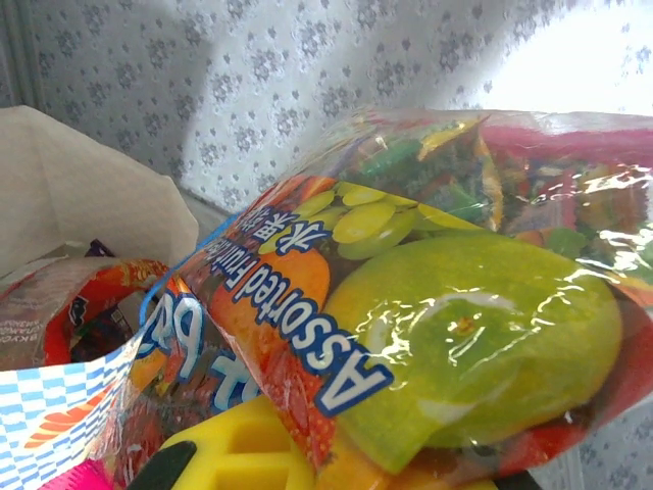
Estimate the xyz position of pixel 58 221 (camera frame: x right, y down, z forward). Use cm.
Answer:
(-33.6, -3.1, 49.2)

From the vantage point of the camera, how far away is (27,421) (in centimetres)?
26.1

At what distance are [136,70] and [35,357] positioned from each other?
0.53 metres

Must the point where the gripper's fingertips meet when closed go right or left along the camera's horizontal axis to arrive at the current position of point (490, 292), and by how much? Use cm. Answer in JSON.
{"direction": "right", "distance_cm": 2.6}

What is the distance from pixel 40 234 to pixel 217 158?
0.31m

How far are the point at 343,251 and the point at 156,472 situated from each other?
0.05m

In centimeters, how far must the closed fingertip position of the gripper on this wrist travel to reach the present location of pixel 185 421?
4.6

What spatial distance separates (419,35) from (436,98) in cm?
8.1

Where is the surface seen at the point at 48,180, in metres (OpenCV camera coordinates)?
(-0.313, -0.073, 0.442)

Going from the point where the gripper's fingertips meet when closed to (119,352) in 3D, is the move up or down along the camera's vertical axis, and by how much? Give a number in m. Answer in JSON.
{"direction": "down", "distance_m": 0.038}

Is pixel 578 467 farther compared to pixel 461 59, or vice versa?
pixel 578 467

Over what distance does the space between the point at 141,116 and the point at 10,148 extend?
352 millimetres

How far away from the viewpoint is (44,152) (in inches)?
16.08

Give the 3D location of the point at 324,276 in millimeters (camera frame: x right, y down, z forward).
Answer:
(-1, 6, 82)

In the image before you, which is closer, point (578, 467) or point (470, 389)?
point (470, 389)

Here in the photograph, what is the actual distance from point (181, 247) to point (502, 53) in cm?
43.6

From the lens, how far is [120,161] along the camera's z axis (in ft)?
1.29

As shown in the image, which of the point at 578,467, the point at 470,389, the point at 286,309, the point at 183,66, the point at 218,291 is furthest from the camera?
the point at 578,467

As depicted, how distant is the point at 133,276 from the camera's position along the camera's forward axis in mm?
401

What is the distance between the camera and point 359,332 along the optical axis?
0.07 metres

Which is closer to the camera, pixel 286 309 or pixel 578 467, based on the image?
pixel 286 309

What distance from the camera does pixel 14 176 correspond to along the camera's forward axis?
0.41m

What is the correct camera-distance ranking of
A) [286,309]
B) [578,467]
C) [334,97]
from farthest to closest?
[578,467] → [334,97] → [286,309]

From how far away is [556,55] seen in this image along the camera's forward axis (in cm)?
45.9

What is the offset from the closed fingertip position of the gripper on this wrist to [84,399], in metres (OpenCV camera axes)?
(-0.171, 0.072, 0.182)

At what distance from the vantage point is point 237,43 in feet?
1.87

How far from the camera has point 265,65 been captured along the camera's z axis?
0.58 m
